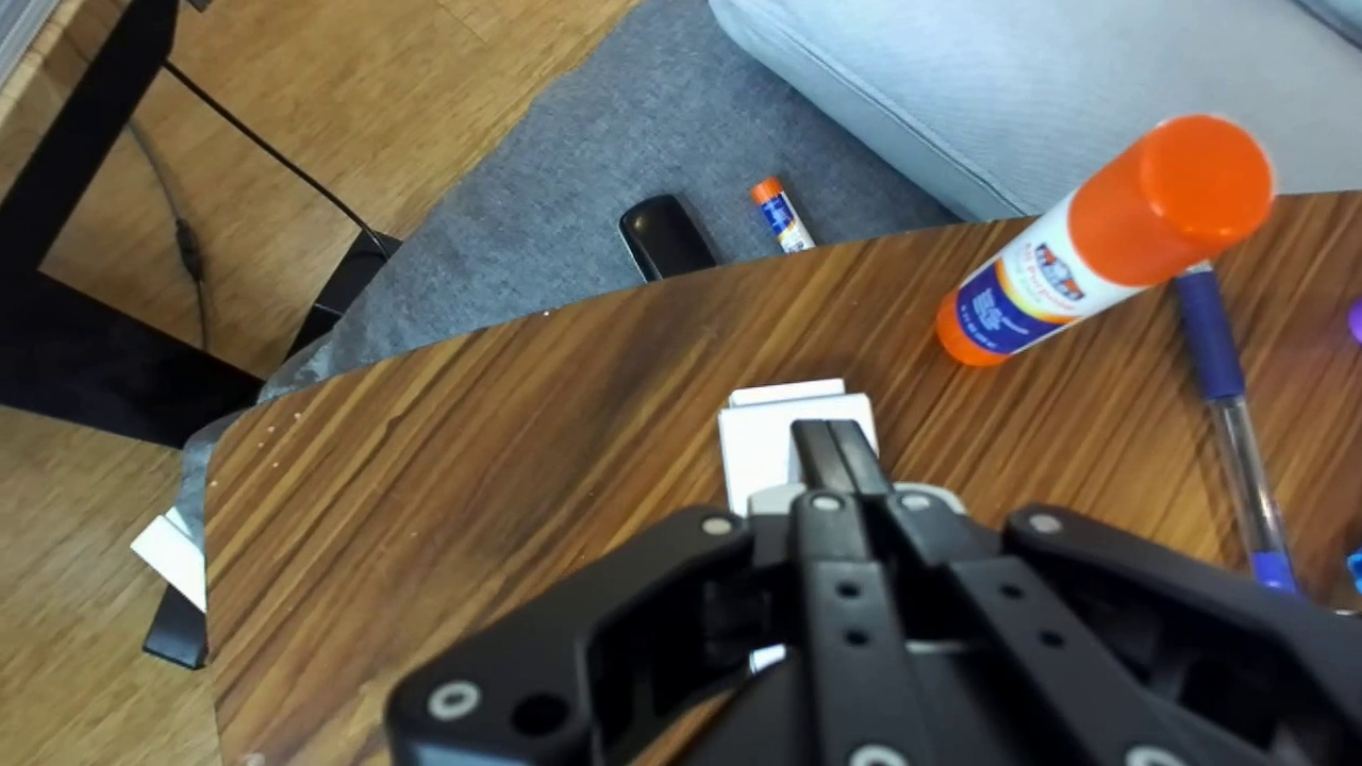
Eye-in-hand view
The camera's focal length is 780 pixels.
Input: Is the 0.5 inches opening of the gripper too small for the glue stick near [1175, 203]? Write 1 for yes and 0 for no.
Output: 1
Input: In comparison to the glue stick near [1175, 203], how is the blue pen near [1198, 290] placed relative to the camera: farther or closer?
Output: farther
